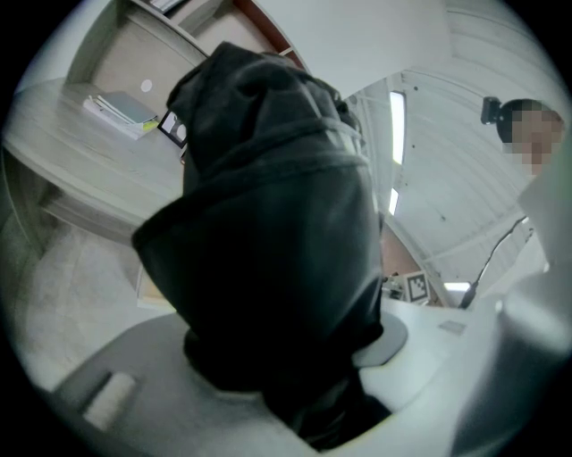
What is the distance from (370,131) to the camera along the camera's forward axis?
7.662 feet

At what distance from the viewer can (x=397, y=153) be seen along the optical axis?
1.729 m

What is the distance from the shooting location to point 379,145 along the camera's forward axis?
8.195 feet

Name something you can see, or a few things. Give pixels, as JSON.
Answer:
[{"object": "umbrella", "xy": [277, 250]}]

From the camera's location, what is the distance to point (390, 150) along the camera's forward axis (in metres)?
2.318

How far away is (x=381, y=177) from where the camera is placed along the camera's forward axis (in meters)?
3.418

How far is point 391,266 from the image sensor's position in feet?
12.624

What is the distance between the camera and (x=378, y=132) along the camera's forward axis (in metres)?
2.226

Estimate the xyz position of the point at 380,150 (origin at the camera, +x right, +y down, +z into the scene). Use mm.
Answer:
(2136, -1842, 2617)

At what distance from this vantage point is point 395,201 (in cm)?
301.5
